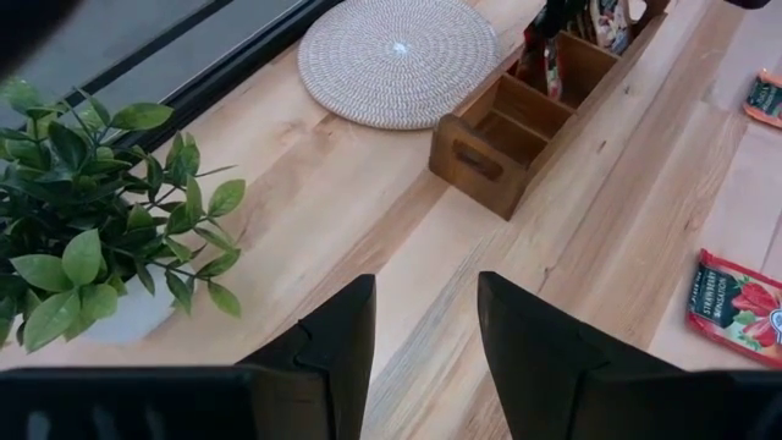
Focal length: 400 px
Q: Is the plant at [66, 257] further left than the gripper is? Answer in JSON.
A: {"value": true}
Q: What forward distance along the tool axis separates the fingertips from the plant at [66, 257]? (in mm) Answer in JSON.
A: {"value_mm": 51}
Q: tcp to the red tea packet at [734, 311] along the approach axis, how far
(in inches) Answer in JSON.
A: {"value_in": 5.3}
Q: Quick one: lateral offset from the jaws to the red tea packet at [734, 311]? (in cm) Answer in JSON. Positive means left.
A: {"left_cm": -22.1}
